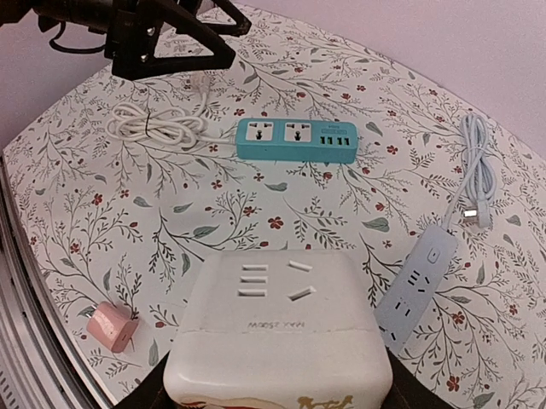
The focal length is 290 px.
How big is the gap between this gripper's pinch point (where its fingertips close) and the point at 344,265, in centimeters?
3.9

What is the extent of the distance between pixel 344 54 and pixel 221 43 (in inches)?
16.63

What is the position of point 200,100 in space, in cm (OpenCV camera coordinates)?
(-12.4, -17.1, 45.6)

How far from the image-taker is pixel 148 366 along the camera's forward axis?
10.01 inches

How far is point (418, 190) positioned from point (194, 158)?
30.7 cm

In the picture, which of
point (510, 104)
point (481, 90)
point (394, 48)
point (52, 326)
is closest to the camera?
point (52, 326)

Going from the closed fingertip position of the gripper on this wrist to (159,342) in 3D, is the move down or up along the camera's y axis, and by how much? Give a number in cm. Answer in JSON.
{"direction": "down", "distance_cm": 9.6}

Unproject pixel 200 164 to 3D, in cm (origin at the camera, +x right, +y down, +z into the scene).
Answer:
(-10.1, -5.1, 38.5)

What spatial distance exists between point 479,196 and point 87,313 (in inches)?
20.33

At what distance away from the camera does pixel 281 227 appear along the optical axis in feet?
1.097

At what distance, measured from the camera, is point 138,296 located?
0.964 ft

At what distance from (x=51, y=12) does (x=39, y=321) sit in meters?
0.359

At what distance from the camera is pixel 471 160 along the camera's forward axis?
352 millimetres

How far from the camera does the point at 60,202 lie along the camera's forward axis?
1.190 feet

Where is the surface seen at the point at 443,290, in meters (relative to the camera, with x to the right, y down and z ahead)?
(0.194, 0.101, 0.285)

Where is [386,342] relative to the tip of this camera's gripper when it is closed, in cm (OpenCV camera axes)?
(10.5, 7.9, 14.5)

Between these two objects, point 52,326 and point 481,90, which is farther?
point 481,90

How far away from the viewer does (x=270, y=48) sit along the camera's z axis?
0.532 meters

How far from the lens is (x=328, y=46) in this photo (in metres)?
0.535

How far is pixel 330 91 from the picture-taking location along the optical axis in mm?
456

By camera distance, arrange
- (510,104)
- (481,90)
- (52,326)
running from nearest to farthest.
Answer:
(52,326) < (510,104) < (481,90)

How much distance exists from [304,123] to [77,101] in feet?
1.569

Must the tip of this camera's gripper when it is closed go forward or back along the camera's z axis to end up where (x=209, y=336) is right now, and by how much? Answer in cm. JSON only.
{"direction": "back", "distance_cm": 2.8}

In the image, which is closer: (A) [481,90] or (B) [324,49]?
(A) [481,90]

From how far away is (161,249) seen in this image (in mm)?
324

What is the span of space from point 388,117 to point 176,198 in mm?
339

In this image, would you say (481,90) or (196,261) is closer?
(196,261)
